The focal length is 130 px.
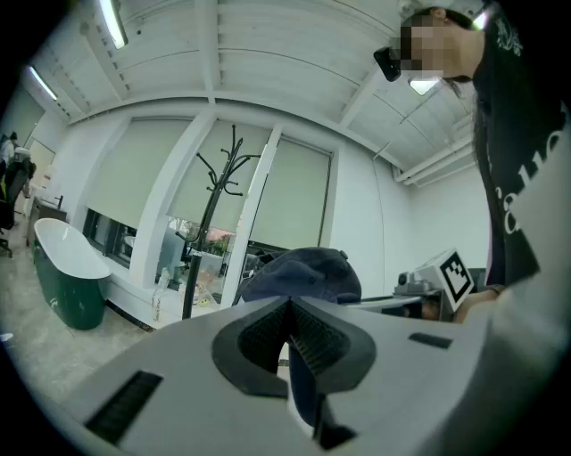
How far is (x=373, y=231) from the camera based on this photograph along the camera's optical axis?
145.1 centimetres

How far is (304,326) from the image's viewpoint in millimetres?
83

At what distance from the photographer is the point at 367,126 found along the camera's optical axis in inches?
53.42

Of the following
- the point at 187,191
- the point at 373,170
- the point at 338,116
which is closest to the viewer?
the point at 187,191

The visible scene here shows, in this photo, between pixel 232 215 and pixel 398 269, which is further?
pixel 398 269

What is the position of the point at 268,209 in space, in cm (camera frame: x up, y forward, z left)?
(20.1, 140.3, 19.8)

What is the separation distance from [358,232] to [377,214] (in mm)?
442

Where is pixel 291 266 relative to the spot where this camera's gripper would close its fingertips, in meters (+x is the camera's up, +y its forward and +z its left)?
(0.010, 0.041, 0.003)

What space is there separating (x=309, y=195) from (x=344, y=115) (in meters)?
1.08

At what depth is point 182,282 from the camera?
1327 millimetres

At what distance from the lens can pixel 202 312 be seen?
3.143ft

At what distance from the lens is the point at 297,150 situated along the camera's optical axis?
163.5cm

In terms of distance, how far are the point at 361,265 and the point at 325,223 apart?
626 millimetres

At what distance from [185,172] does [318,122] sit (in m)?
1.70

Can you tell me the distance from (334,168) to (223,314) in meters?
1.84

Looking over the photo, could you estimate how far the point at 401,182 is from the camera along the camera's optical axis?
1819mm

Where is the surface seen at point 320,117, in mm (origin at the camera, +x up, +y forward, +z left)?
(1377, 1352, -416)

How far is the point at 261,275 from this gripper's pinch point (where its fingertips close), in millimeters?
52

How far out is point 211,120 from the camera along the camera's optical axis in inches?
52.21

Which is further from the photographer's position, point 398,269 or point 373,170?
point 373,170

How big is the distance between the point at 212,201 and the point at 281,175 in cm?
101.6

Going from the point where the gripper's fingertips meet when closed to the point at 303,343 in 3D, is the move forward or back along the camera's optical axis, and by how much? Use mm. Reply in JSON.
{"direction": "back", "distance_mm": 28}

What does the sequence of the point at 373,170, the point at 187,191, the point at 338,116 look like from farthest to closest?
the point at 373,170, the point at 338,116, the point at 187,191

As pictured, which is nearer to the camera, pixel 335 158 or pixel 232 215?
pixel 232 215

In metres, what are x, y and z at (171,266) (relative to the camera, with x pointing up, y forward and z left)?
(-0.463, 1.310, 1.395)

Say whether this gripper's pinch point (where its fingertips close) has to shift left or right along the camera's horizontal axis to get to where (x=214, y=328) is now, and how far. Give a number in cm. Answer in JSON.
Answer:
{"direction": "left", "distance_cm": 4.8}

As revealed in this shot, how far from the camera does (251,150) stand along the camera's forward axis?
1.43 m
